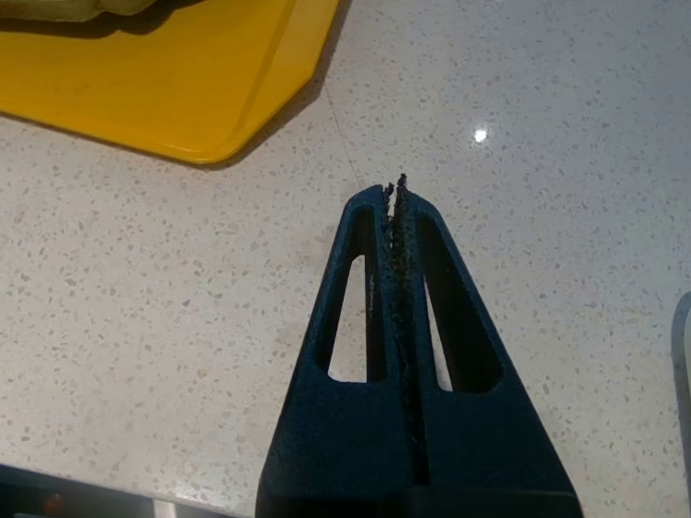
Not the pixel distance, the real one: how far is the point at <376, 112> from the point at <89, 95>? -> 17.1 cm
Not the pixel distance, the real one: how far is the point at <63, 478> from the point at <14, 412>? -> 4.0 cm
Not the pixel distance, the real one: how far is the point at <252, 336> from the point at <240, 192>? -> 8.1 cm
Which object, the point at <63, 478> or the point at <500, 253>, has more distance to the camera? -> The point at <500, 253>, it's more distant.
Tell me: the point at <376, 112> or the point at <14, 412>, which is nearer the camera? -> the point at <14, 412>
